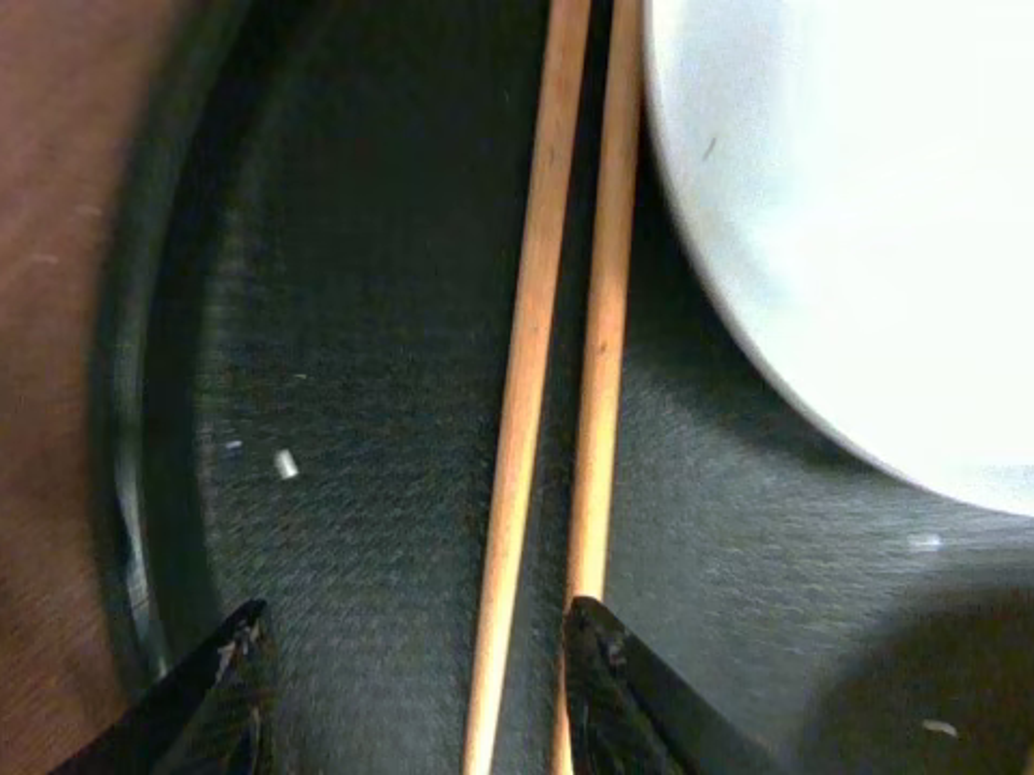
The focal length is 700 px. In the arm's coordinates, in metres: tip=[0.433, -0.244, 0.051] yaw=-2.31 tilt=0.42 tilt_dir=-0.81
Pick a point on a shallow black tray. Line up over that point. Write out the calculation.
Shallow black tray: pixel (862, 610)
Spot straight below the gripper: (412, 539)
Error right in the picture ≈ 0.101 m
Error up in the picture ≈ -0.016 m
Picture right, in the arm's axes = (cos(yaw), sin(yaw)) = (cos(-2.31), sin(-2.31)) = (-0.674, -0.739)
Picture up, in the arm's axes = (-sin(yaw), cos(yaw)) = (0.739, -0.674)
Move = error right * picture right + error up * picture up = 0.101 * (-0.674, -0.739) + (-0.016) * (0.739, -0.674) = (-0.080, -0.064) m
New position = tip + move = (0.433, -0.244) + (-0.080, -0.064) = (0.353, -0.308) m
Distance to move = sqrt((-0.080)^2 + (-0.064)^2) = 0.102 m
Lined up to begin with (within 0.02 m)? 0.102 >= 0.02, so no
